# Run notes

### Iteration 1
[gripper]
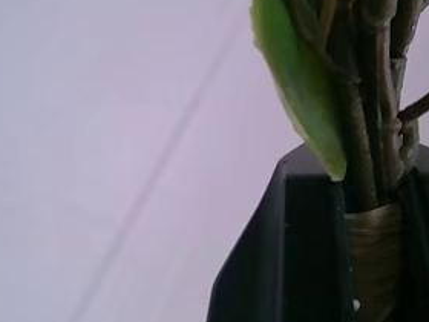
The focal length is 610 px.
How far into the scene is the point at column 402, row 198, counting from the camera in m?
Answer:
0.078 m
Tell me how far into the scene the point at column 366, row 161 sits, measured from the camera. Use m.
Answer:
0.076 m
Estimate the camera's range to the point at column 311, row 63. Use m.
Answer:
0.072 m

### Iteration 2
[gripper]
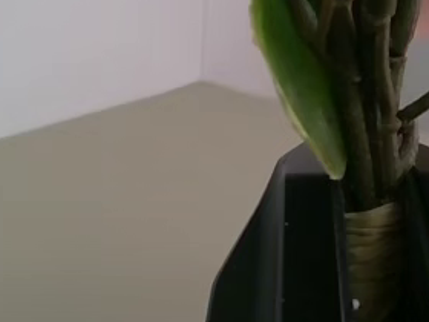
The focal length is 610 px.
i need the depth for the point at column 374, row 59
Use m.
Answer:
0.066 m
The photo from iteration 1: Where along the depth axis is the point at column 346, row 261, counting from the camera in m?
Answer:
0.068 m
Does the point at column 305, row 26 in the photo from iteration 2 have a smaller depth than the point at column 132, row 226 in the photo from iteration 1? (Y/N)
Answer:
Y
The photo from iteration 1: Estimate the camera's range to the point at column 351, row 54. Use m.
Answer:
0.072 m
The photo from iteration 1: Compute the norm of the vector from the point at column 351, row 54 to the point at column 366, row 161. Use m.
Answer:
0.014 m
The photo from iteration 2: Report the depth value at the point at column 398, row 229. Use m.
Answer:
0.073 m
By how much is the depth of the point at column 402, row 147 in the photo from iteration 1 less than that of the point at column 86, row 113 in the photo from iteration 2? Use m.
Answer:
0.664 m
